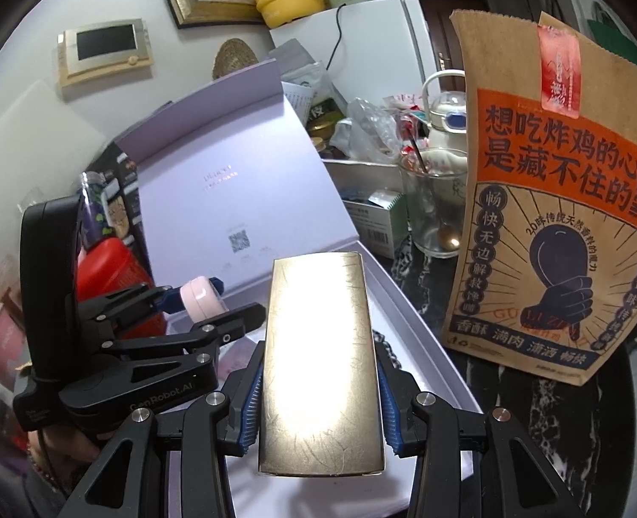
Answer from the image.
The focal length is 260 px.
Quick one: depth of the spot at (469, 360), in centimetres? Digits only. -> 18.4
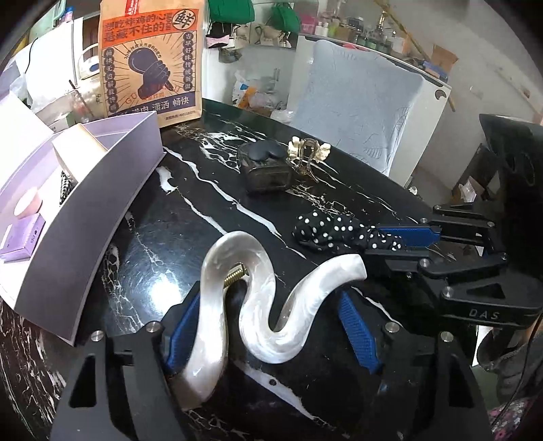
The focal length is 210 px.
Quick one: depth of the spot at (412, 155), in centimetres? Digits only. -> 117.1
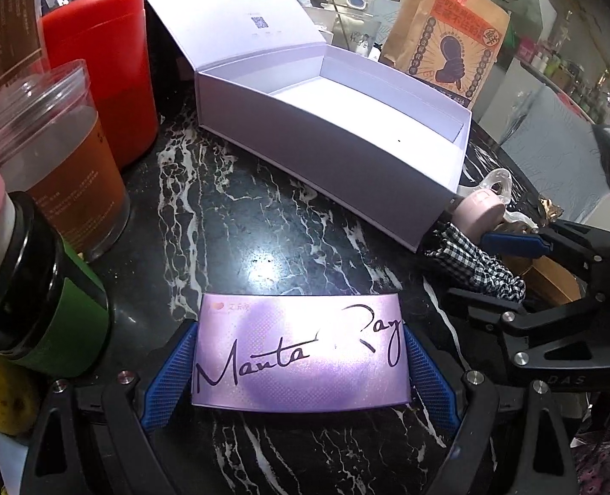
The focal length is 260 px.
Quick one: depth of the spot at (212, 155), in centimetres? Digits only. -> 19.9
